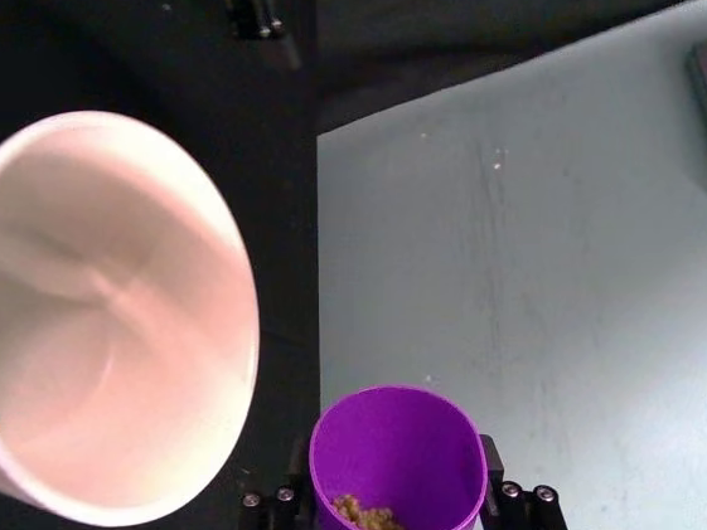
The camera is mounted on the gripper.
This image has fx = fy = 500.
* **the surface at (626,363) camera distance:** 0.640 metres
* **pixel of the cup:** (398,468)
* **measured depth of the surface at (287,137):** 0.478 metres
